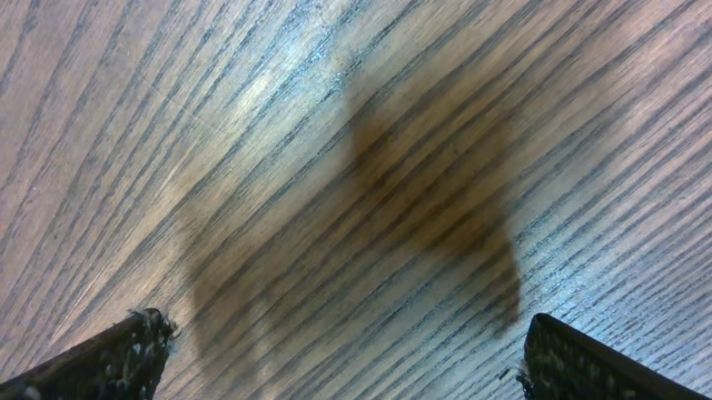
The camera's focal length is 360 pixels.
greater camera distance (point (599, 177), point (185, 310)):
Point (185, 310)
